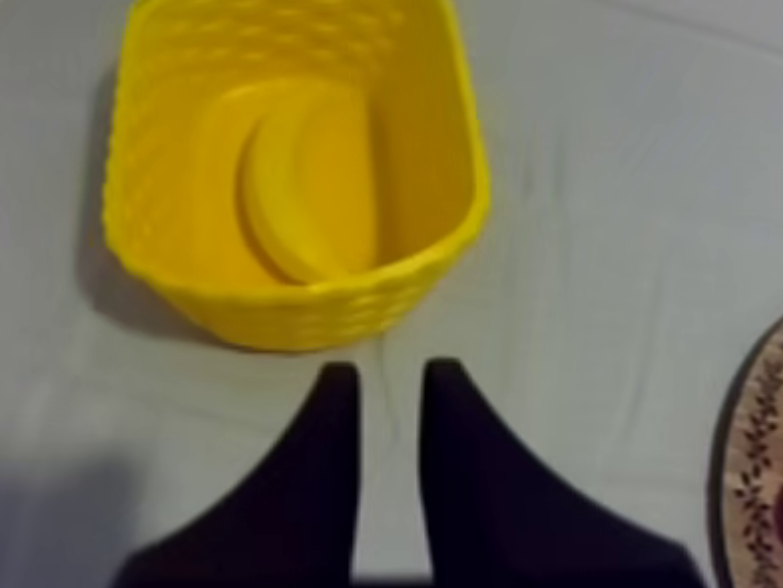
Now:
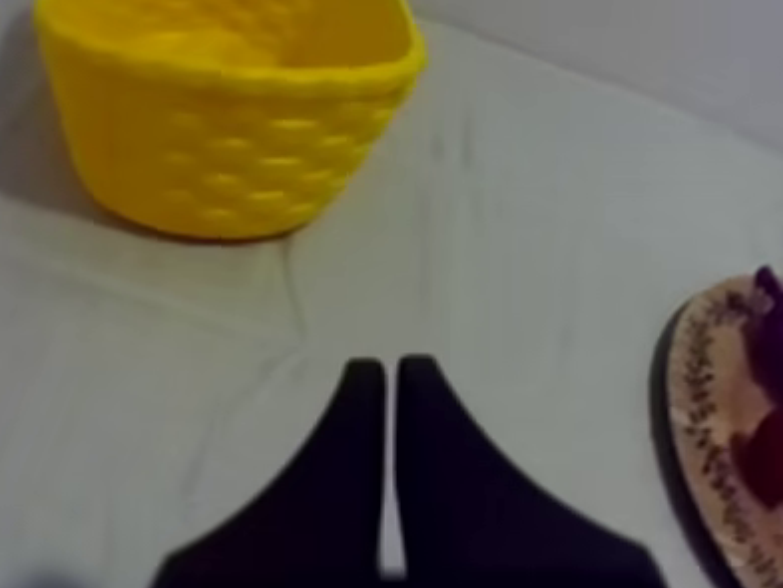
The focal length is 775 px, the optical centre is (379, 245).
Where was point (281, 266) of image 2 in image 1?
[376, 360]
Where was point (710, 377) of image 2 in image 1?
[772, 427]
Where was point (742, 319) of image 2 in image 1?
out of view
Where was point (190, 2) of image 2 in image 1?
[263, 55]
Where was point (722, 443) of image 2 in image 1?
[769, 500]
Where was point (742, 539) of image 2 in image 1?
out of view
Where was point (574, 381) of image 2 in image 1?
[643, 443]
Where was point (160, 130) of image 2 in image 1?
[244, 319]
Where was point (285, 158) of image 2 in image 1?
[364, 312]
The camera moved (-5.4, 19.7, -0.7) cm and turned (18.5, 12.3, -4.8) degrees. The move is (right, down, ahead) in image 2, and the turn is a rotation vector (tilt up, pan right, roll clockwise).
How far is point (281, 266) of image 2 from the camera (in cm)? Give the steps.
Same point in image 1: (376, 360)
Lens distortion: small
Corrected for the turn = (376, 360) rotated by (-18.5, -12.3, 4.8) degrees = (173, 639)
Parallax in y = 639 - 266 = 373 px
Pixels from centre = 639 - 245 = 394 px
Depth = (focal length * move down - pixels from centre * move ahead) / parallax = (775 * 19.7 - 394 * (-0.7)) / 373 = (15267.5 - (-275.8)) / 373 = 15543.3 / 373 = 41.7 cm
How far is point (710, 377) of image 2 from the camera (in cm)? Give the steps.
Same point in image 1: (772, 427)
Lens distortion: too large to triangulate
Estimated depth: about 42.9 cm
